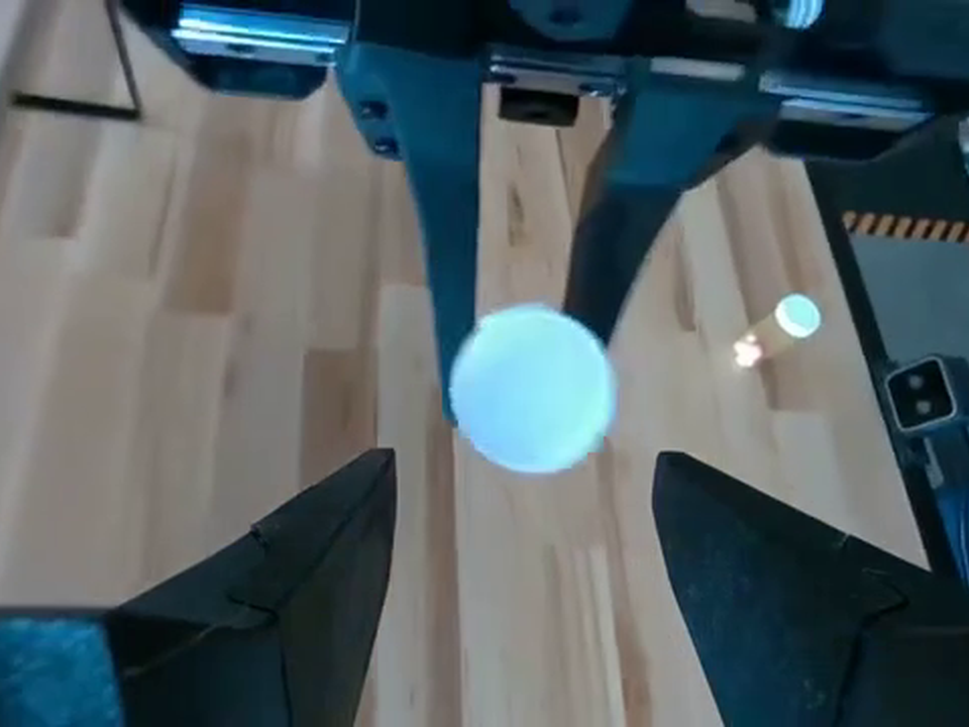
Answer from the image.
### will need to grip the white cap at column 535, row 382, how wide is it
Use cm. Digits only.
2.5

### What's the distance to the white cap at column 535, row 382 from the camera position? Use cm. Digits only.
10.2

